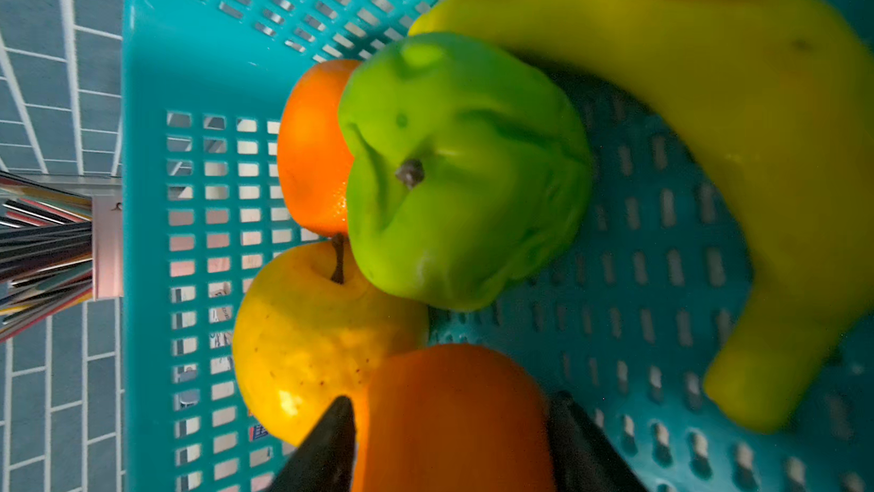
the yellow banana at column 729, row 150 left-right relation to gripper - Right.
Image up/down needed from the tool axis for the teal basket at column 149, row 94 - Up.
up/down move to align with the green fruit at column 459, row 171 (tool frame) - 6.0 centimetres up.
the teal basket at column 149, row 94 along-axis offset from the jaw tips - 10.5 centimetres.
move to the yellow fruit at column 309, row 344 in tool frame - 4.2 centimetres to the left, 0.1 centimetres up, 2.1 centimetres forward.
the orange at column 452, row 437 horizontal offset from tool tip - 0.2 centimetres to the right.
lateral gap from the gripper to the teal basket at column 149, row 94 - 13.2 centimetres to the left.
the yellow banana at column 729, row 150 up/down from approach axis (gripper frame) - 6.5 centimetres up.
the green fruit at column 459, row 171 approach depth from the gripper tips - 0.8 centimetres.
